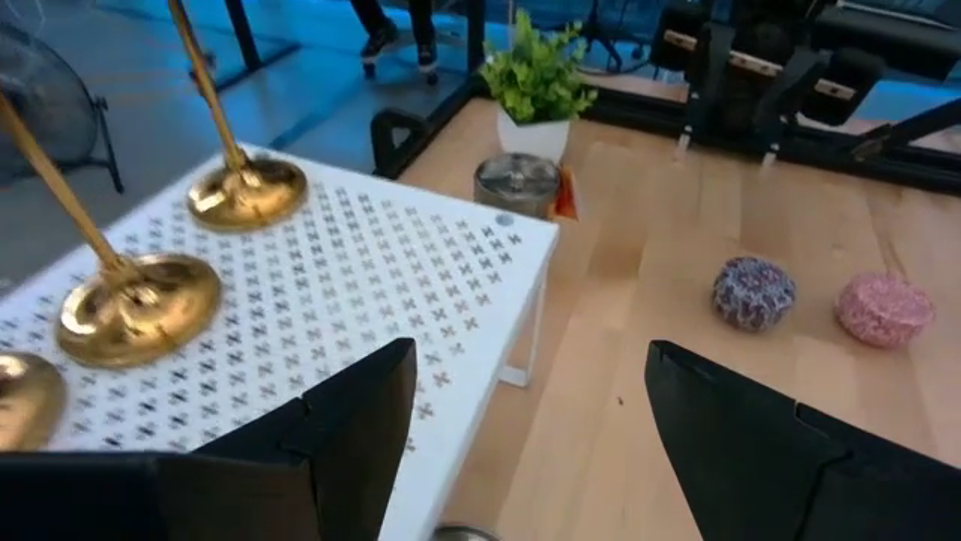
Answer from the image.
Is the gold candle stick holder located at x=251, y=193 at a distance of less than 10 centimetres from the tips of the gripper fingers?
No.

